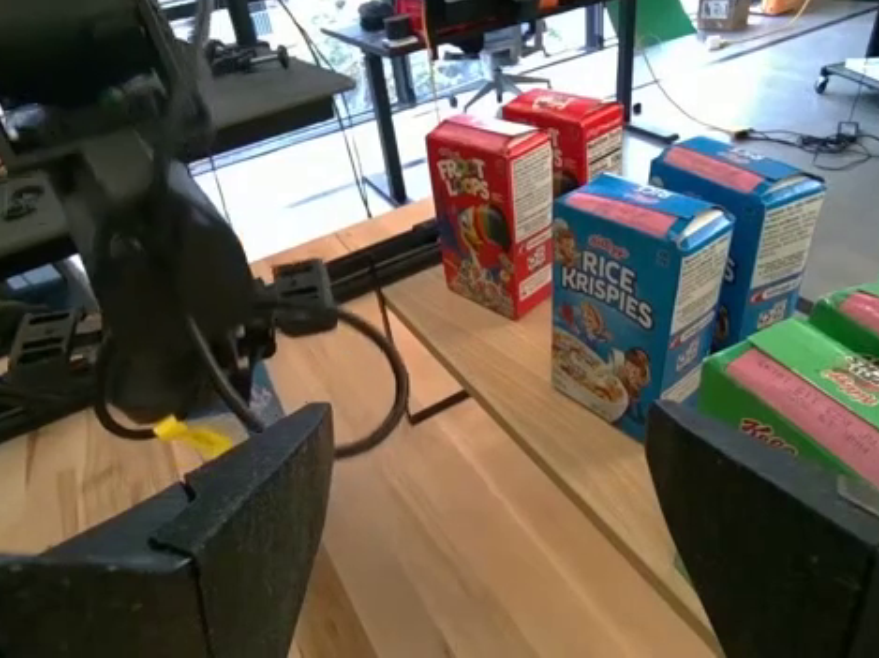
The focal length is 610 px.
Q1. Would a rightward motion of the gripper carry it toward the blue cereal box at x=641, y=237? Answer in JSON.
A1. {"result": true}

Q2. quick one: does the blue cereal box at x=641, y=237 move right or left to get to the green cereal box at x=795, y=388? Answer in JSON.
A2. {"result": "right"}

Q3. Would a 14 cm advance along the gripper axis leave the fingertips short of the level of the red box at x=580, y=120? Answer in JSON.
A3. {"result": true}

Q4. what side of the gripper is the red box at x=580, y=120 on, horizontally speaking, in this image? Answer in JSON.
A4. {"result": "right"}

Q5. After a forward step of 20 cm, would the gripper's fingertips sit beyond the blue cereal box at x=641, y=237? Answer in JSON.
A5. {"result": true}

